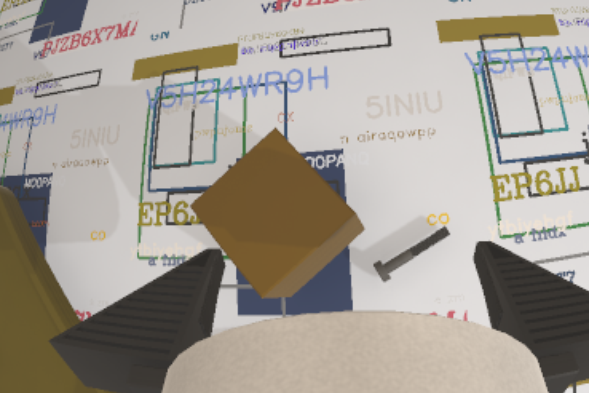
tcp to the block near (276, 218) along the approach axis, how far
A) 3.2 cm
B) 5.6 cm
=> A
To line the hand up with the tray near (23, 373), how far left or right, and how far up or down?
A) 19.1 cm to the right / 11.8 cm down
B) 19.1 cm to the left / 11.8 cm down
C) 19.1 cm to the left / 11.8 cm up
D) 19.1 cm to the right / 11.8 cm up
=> B
Does aligning the hand with the point at (457, 154) involve moving right?
A) Yes
B) No
=> A
How far in the gripper's pointing direction does the bolt near (409, 254) lie beyond the fingertips?
A) 2.4 cm
B) 4.4 cm
=> B
